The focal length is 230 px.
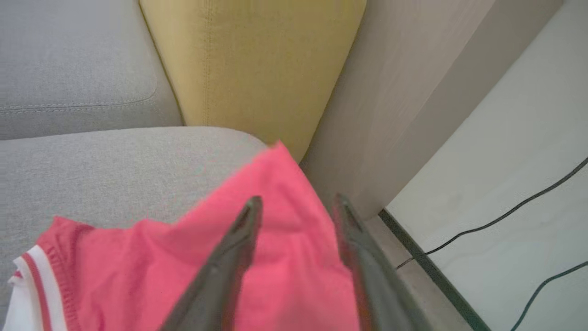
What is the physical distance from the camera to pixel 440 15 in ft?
1.081

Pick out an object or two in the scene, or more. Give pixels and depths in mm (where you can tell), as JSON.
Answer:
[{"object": "yellow back cushion", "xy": [252, 59], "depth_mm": 360}, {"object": "garment", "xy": [138, 275]}, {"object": "pale wooden panel", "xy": [404, 91], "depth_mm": 400}]

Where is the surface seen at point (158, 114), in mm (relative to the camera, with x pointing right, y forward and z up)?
(-243, 401, 124)

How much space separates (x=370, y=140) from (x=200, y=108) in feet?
1.128

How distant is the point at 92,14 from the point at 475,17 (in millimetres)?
771

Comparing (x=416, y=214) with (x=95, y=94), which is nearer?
(x=95, y=94)

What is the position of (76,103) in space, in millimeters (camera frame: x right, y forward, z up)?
(-326, 327, 121)

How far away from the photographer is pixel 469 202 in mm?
534

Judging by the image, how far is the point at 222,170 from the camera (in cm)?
27.7

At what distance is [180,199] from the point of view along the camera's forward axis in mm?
226

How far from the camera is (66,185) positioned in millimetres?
200

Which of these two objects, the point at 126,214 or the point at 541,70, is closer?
the point at 126,214

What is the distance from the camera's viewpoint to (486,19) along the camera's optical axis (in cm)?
28.9

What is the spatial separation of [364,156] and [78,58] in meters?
0.568

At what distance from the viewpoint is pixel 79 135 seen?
25.1cm

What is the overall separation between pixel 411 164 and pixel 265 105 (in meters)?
0.369

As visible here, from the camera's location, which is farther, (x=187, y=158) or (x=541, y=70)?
(x=541, y=70)

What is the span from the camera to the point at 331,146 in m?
0.576
